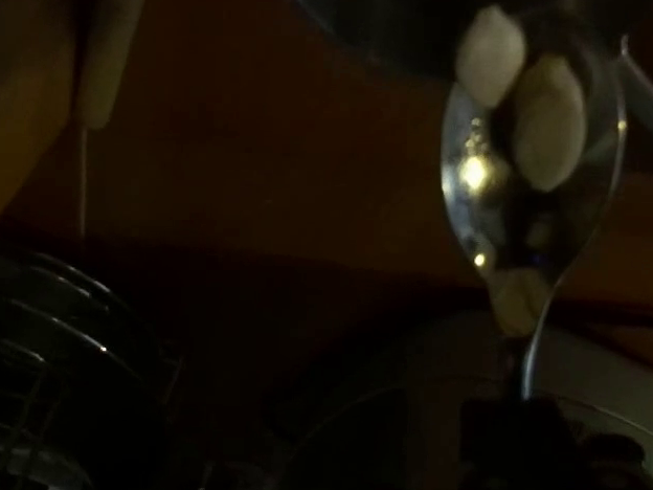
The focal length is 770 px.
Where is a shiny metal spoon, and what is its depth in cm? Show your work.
Position in the image: (524, 228)
Edge pixels: (443, 192), (600, 218)
Span in the image = sqrt((600 - 443)^2 + (218 - 192)^2) = 159 px
Physical span: about 3.0 cm
Depth = focal length * physical span / span in the image = 770 * 3.0 / 159 = 14.5 cm
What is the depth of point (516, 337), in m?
0.15
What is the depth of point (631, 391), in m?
0.31
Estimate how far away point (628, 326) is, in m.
0.31
